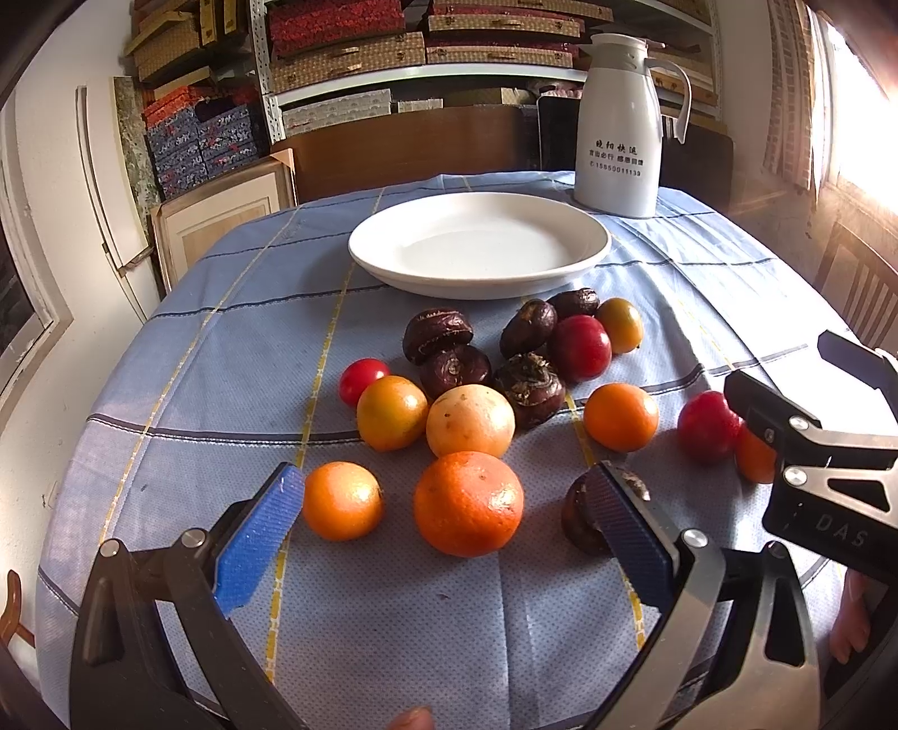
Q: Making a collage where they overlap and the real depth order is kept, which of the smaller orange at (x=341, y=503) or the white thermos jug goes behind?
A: the white thermos jug
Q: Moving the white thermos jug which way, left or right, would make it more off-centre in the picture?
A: right
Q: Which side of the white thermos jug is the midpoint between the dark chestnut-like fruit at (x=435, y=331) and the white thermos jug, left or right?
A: left
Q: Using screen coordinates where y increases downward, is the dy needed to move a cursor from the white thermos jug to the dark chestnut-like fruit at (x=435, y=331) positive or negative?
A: positive
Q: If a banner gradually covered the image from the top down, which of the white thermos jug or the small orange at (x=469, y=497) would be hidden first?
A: the white thermos jug
